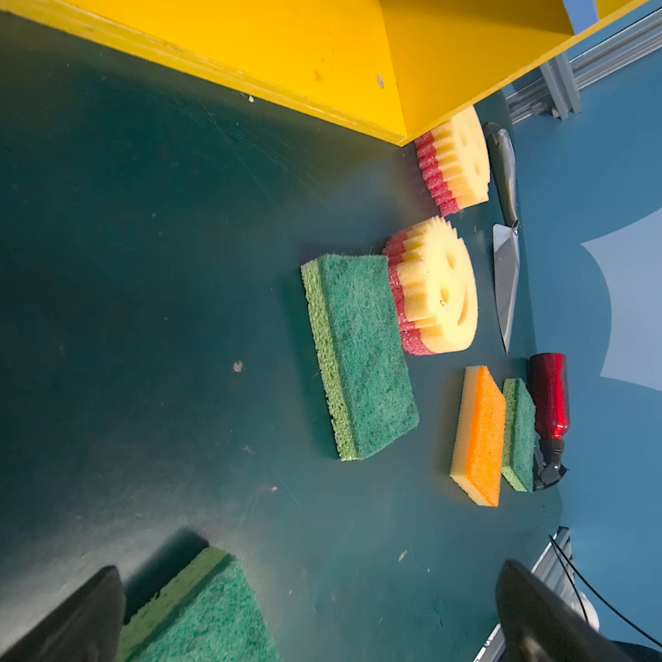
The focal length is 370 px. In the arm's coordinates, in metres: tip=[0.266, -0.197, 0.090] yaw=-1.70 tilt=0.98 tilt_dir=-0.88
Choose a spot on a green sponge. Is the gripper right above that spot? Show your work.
Green sponge: at (348, 286)
Going straight down, the gripper lands at: (158, 533)
Offset right in the picture ≈ 0.097 m
Offset up in the picture ≈ 0.120 m
Picture right, in the arm's axes = (cos(yaw), sin(yaw)) = (cos(-1.70), sin(-1.70)) = (-0.129, -0.992)
Picture up, in the arm's axes = (-sin(yaw), cos(yaw)) = (0.992, -0.129)
Move = offset right × picture right + offset up × picture up = 0.097 × (-0.129, -0.992) + 0.120 × (0.992, -0.129) = (0.107, -0.112) m
New position = tip + move = (0.266, -0.197) + (0.107, -0.112) = (0.373, -0.309) m
Distance to move = √(0.107² + (-0.112)²) = 0.155 m
Lined up (within 0.02 m)? 0.155 ≥ 0.02, so no
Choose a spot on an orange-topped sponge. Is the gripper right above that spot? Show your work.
Orange-topped sponge: at (481, 419)
Going straight down, the gripper lands at: (158, 533)
Offset right in the picture ≈ 0.306 m
Offset up in the picture ≈ 0.054 m
Picture right, in the arm's axes = (cos(yaw), sin(yaw)) = (cos(-1.70), sin(-1.70)) = (-0.129, -0.992)
Picture up, in the arm's axes = (-sin(yaw), cos(yaw)) = (0.992, -0.129)
Move = offset right × picture right + offset up × picture up = 0.306 × (-0.129, -0.992) + 0.054 × (0.992, -0.129) = (0.014, -0.311) m
New position = tip + move = (0.266, -0.197) + (0.014, -0.311) = (0.280, -0.508) m
Distance to move = √(0.014² + (-0.311)²) = 0.311 m
Lined up (within 0.02 m)? 0.311 ≥ 0.02, so no
